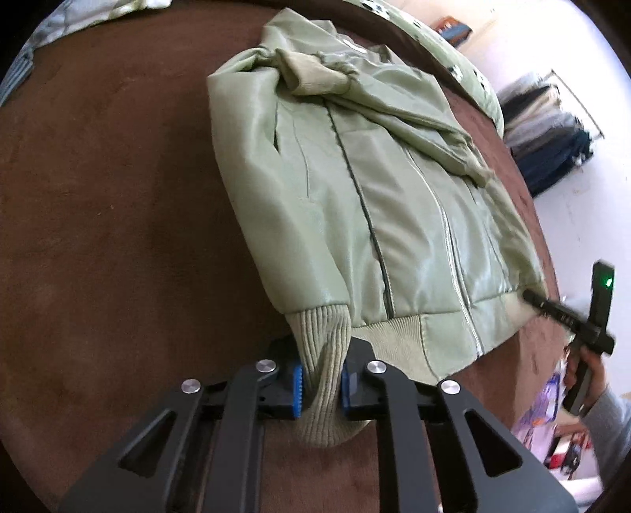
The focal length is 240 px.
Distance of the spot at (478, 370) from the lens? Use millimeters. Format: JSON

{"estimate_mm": 211}

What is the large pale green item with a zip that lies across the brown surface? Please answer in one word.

Jacket

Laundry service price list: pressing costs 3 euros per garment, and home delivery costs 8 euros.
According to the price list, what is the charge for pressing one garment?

3 euros

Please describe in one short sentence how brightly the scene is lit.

The scene is well lit, with a particularly bright area towards the upper right.

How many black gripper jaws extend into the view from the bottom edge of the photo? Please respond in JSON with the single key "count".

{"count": 2}

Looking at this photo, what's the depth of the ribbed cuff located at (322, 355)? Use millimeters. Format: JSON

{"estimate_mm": 86}

